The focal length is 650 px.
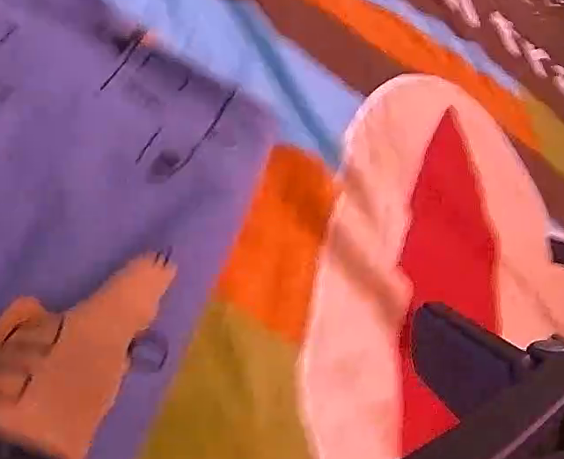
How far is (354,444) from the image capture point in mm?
186

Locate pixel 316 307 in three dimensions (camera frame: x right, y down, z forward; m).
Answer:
(0.012, 0.026, 0.217)

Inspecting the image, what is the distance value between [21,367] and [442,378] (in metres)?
0.082

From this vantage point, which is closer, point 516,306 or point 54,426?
point 54,426

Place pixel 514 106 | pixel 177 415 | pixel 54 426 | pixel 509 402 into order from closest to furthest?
pixel 509 402 < pixel 54 426 < pixel 177 415 < pixel 514 106

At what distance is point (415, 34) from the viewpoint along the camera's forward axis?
41.2 cm

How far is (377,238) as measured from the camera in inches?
10.10

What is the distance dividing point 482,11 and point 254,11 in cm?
27.9

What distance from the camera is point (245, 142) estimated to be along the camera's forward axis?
0.235 m

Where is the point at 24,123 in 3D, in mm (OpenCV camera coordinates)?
(-76, -30, 182)

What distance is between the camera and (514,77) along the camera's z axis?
0.456 metres

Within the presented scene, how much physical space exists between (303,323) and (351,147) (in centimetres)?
10.6

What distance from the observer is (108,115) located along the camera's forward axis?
8.02 inches

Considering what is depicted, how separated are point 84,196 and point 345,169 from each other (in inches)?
5.04

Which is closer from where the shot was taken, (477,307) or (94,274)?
(94,274)

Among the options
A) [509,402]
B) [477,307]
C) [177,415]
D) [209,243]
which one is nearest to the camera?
[509,402]

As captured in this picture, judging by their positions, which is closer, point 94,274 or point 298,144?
point 94,274

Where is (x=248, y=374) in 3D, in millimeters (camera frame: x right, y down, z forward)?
(-9, 41, 182)

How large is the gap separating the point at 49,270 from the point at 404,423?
0.390 ft

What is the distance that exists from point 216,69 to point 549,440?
22.7 centimetres

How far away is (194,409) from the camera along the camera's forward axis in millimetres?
162

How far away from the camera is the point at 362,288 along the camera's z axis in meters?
0.235

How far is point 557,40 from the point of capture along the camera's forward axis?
590 mm
